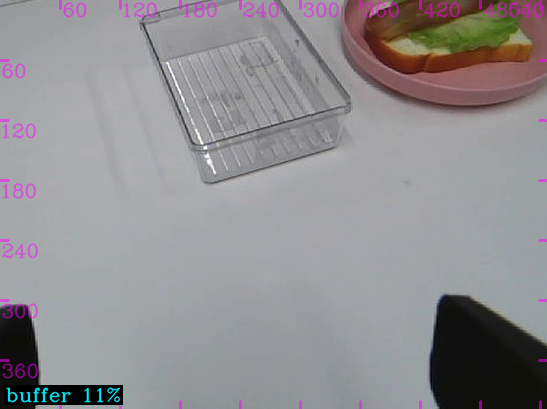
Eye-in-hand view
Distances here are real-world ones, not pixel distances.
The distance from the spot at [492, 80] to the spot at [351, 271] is 24.7 cm.
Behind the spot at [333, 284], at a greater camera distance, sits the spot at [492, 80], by 12.9 cm.
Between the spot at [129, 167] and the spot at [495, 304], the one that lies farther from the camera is the spot at [129, 167].
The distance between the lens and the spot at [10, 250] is 42.8 cm.
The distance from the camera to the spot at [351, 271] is 41.7 cm.
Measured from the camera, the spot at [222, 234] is 43.8 cm away.
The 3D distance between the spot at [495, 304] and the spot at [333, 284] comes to 10.6 cm.
